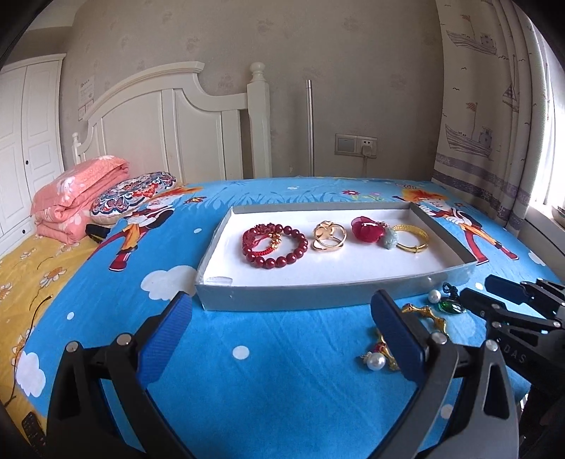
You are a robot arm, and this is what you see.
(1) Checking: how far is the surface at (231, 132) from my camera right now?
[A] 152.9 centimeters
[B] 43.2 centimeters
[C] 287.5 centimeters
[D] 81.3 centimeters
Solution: [D]
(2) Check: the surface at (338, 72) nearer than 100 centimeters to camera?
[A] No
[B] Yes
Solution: [B]
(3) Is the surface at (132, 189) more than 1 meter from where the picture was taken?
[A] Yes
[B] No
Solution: [B]
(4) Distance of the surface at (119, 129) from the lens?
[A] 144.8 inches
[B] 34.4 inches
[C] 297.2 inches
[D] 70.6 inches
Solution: [B]
